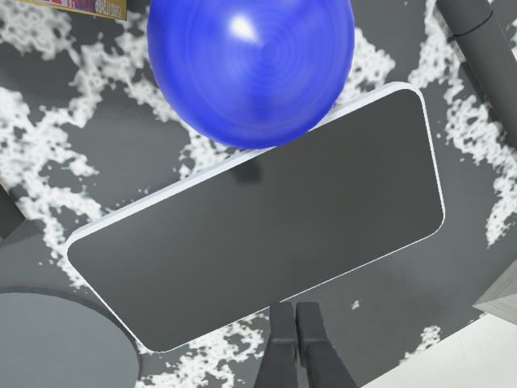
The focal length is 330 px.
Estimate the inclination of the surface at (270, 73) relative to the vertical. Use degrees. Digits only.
80
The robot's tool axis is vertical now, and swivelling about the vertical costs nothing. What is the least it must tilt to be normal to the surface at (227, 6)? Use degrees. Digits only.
23
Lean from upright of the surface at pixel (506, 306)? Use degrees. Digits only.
60
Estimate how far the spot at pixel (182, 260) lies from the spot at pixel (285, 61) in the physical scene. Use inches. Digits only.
4.0
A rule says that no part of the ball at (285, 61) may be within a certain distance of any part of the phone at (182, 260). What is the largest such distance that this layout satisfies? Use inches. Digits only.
0.5
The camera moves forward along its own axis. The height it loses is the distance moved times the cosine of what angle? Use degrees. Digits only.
26
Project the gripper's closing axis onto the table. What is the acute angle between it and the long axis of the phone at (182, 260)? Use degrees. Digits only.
24
